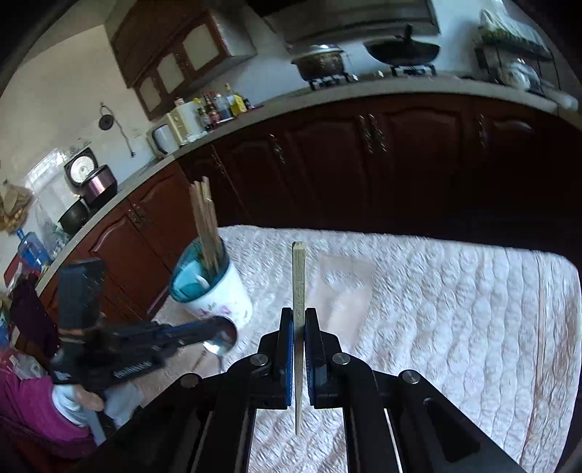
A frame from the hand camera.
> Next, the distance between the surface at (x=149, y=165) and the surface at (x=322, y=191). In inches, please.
Approximately 55.9 inches.
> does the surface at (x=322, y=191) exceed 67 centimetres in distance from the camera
Yes
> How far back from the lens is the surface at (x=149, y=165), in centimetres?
Estimated at 142.3 centimetres.
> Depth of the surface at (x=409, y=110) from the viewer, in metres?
0.565 metres or so.
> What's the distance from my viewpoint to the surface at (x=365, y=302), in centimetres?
Somewhere near 33.1 centimetres.
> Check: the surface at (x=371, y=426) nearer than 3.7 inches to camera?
Yes
